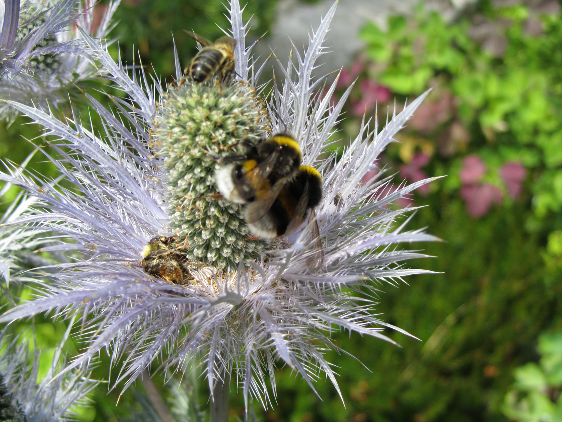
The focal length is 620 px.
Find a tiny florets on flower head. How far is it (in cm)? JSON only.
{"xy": [194, 165], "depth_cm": 12.3}
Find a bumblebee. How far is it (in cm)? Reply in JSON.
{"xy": [258, 169], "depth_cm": 11.6}
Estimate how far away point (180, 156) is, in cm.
12.3
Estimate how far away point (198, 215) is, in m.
0.126
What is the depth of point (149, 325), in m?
0.121
